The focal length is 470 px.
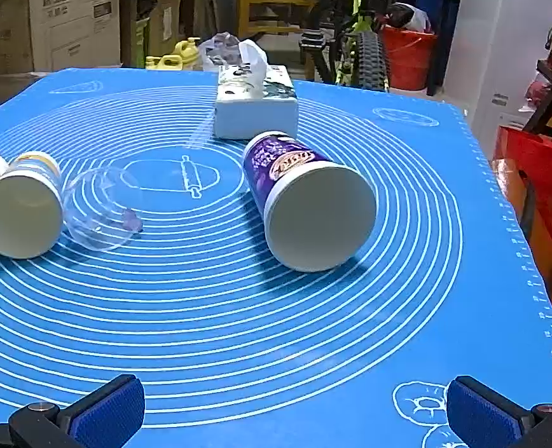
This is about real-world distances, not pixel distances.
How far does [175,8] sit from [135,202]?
1.60 metres

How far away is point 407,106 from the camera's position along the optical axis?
0.67 meters

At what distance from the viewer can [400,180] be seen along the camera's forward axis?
46.7cm

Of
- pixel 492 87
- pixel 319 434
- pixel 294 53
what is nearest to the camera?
pixel 319 434

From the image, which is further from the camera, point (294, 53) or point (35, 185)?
point (294, 53)

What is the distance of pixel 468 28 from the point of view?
5.388 ft

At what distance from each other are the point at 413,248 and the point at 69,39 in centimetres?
112.3

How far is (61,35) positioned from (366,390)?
1184mm

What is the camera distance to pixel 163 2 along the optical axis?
5.359ft

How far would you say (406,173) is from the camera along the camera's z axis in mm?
482

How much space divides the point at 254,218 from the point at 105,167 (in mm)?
174

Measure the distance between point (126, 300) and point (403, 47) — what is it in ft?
6.86

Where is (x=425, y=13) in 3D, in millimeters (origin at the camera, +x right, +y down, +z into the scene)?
(734, -1083, 2158)

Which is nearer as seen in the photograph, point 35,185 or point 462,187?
point 35,185

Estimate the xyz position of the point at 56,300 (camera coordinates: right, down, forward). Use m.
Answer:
(-0.151, 0.049, 0.299)

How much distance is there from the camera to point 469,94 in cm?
157.4

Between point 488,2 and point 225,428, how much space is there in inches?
64.09

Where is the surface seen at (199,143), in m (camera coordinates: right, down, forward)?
(-0.083, -0.088, 0.510)

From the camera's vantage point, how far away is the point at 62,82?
2.285 ft

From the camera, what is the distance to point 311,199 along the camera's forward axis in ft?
1.02

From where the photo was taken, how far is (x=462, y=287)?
1.100ft

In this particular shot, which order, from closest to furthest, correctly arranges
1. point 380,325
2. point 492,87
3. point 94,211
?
point 380,325, point 94,211, point 492,87

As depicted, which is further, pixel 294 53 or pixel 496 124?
pixel 294 53
